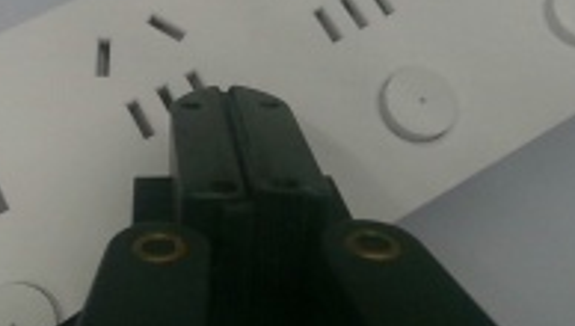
(1) I want the one farther from the camera, the point at <13, 37> or the point at <434, 217>.
Solution: point at <434, 217>
(2) How far from the camera would you say the power strip seen at <268, 42> is? (in m) Just the number.
Solution: 0.126
(3) If I'm looking through this camera, how far away is the point at <265, 114>? (in m) Just the number.
Solution: 0.090
(4) Of the point at <407, 203> and the point at <499, 309>, which one is farther from the camera?
Solution: point at <499, 309>
(5) Give the depth of the point at <161, 31> relative to the camera. (in m) Just the number.
Solution: 0.122
(6) Find the distance between the point at <238, 84> and the camera. (in m) Just the number.
Solution: 0.122
